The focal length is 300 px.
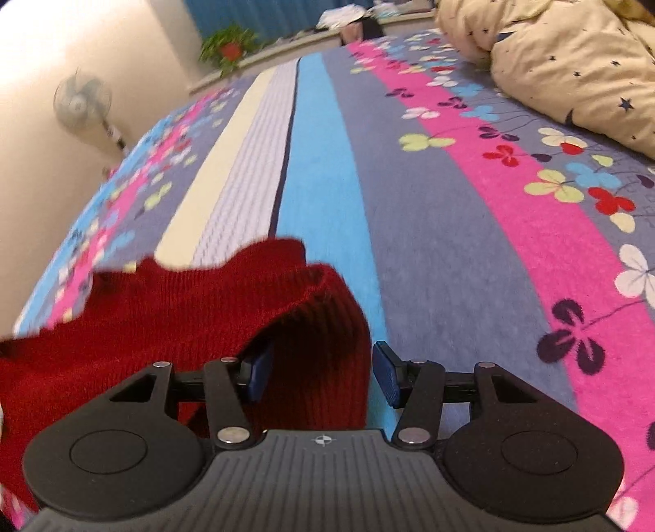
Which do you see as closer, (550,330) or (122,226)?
(550,330)

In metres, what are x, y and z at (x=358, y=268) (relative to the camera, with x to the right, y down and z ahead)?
(0.030, -0.006, 0.266)

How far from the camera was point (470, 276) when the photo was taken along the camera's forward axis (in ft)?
0.739

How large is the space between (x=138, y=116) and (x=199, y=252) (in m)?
2.007

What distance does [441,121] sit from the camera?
417 mm

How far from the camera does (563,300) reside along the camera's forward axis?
0.182m

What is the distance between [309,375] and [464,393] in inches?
3.37

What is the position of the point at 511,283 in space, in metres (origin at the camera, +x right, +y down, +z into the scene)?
(0.146, 0.007, 0.209)

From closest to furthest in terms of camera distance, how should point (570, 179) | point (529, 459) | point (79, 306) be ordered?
point (529, 459), point (570, 179), point (79, 306)

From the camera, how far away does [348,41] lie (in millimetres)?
1411

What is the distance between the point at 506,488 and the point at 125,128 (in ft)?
7.927

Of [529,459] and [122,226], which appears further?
[122,226]

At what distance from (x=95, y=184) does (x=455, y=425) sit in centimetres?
229.4

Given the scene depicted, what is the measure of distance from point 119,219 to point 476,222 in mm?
683

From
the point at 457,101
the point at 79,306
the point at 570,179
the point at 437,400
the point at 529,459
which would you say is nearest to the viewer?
the point at 529,459

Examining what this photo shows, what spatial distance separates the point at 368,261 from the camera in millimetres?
268

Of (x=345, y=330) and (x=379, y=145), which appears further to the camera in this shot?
(x=379, y=145)

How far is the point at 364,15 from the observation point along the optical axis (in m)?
1.348

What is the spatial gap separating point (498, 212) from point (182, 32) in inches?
93.61

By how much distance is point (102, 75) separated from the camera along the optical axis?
132.3 cm

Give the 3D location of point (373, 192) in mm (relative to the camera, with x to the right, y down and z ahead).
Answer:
(55, -92, 334)

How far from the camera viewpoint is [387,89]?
576 millimetres

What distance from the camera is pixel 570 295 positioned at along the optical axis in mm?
183
